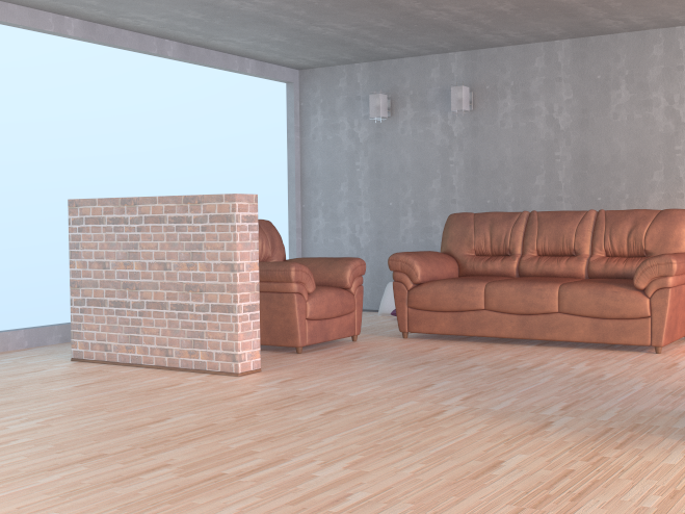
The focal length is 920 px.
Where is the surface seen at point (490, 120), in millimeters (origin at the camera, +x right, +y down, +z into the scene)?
(1357, -1257, 8401)

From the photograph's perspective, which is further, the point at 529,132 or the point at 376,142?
the point at 376,142

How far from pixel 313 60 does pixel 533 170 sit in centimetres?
245

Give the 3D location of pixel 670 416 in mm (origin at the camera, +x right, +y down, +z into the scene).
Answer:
(1463, 712, 4023)

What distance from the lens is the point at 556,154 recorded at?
8.05 m

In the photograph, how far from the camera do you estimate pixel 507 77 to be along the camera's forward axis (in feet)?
27.2

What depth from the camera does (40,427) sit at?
4.14 m

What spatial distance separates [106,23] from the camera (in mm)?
7375

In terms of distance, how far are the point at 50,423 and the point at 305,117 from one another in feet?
19.2

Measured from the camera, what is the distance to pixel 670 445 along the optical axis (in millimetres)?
3505

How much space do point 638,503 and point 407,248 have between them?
619 cm

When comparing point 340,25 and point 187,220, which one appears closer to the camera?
point 187,220

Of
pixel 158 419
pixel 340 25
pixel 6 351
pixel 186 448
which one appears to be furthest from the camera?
pixel 340 25

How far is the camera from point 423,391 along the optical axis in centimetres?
477

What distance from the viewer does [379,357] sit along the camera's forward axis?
604cm

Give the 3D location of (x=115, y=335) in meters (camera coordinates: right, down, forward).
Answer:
(-1.43, 0.50, 5.94)

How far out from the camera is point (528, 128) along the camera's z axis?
819 centimetres

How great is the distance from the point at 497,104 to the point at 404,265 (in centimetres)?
224

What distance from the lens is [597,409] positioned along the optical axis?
422 cm

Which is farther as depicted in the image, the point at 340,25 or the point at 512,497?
the point at 340,25

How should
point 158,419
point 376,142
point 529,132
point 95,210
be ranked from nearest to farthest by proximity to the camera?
point 158,419 < point 95,210 < point 529,132 < point 376,142

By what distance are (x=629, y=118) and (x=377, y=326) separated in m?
2.78

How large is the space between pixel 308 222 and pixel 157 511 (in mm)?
6803
